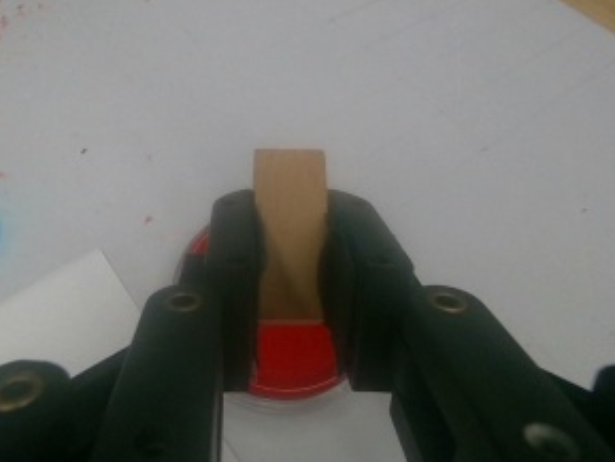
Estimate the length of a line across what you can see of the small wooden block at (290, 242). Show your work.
Real size ≈ 3.5 cm
Edges: (290, 150), (290, 320)
Size in pixels = 320 − 150 = 170 px
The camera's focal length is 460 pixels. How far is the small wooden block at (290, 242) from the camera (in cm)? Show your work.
Distance = focal length × real size / size in pixels = 460 × 3.5 / 170 = 9.5 cm
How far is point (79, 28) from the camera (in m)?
0.26
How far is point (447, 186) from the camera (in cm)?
22.2
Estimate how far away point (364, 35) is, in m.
0.28
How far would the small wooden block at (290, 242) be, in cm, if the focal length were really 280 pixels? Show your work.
Distance = focal length × real size / size in pixels = 280 × 3.5 / 170 = 5.8 cm
